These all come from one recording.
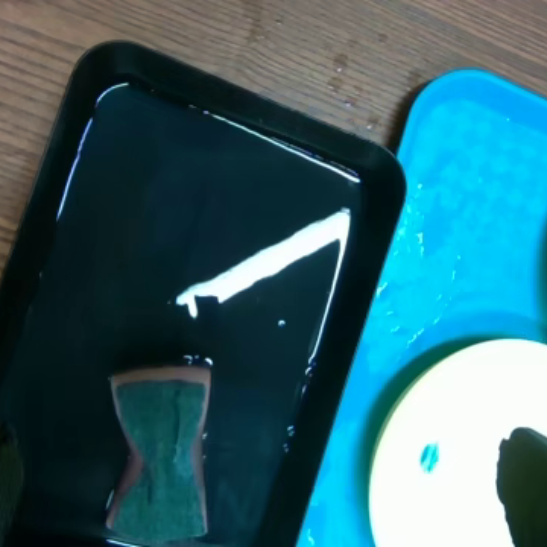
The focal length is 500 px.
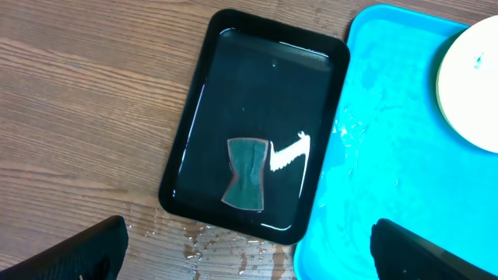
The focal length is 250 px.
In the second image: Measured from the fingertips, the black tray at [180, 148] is 25.6 cm away.
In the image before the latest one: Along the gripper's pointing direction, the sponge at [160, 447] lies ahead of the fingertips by 12.1 cm.
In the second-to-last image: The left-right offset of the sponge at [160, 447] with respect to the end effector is 5.3 cm to the left.
